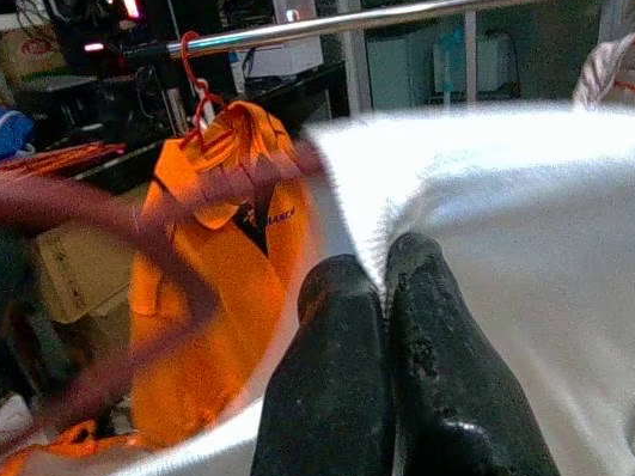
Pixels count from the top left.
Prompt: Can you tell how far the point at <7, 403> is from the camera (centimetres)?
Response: 111.7

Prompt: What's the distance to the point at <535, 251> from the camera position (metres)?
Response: 0.117

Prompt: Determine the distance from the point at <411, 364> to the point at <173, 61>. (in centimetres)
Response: 60.5

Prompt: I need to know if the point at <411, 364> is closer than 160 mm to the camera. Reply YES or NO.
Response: YES

